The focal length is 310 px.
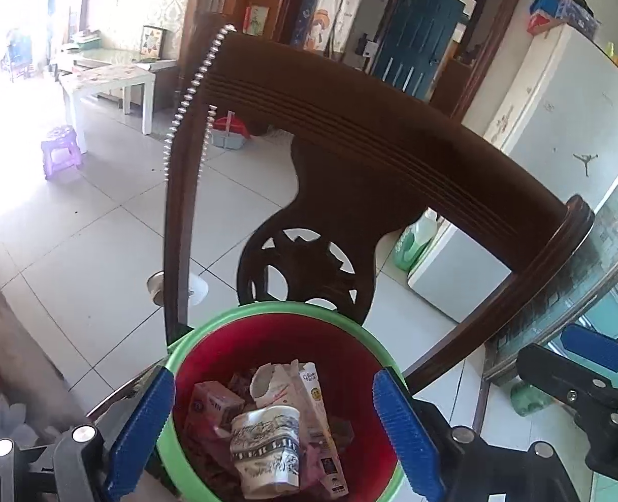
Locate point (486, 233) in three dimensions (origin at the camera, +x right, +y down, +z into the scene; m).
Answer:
(0.159, -0.020, 0.247)

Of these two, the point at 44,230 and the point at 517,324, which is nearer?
the point at 44,230

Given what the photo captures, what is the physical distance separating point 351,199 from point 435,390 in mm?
1159

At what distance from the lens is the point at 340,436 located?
0.321 m

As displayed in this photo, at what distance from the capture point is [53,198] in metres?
1.213

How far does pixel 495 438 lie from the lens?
105.0cm

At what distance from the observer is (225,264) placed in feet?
4.137

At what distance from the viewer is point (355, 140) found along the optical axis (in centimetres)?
26.8

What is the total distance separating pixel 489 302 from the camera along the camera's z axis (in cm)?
26.3

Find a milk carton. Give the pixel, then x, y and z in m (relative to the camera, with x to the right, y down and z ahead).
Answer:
(315, 406), at (0.010, 0.160, 0.295)

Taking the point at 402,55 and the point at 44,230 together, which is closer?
the point at 44,230

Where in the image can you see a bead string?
[184, 102]

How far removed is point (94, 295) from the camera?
3.140 feet

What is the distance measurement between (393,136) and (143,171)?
1664mm

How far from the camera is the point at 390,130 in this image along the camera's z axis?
0.254m

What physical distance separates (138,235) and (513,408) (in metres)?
1.998

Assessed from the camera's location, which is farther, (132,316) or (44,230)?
(44,230)

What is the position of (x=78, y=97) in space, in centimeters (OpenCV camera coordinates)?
(-128.8, -96.5, 130.0)

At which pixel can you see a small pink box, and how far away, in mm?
[213,401], 300 mm

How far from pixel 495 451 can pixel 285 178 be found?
187.4 centimetres

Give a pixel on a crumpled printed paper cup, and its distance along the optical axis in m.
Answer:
(267, 449), 0.226 m
